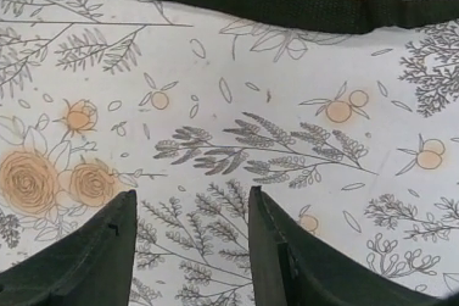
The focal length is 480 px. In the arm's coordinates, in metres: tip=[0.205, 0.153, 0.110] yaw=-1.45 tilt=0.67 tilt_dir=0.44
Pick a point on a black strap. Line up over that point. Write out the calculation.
Black strap: at (275, 4)
Spot straight below the gripper: (242, 133)
Gap right in the picture ≈ 0.015 m
Gap up in the picture ≈ 0.063 m
Picture right, in the arm's axes = (cos(yaw), sin(yaw)) = (cos(-1.45), sin(-1.45)) = (0.121, -0.993)
Picture up, in the arm's axes = (-sin(yaw), cos(yaw)) = (0.993, 0.121)
Move = gap right * picture right + gap up * picture up = 0.015 * (0.121, -0.993) + 0.063 * (0.993, 0.121) = (0.064, -0.007) m
Target = tip + move = (0.205, 0.153) + (0.064, -0.007) = (0.269, 0.146) m
Distance to move = sqrt(0.064^2 + (-0.007)^2) = 0.064 m
Lined up already (within 0.02 m)? 0.064 >= 0.02, so no
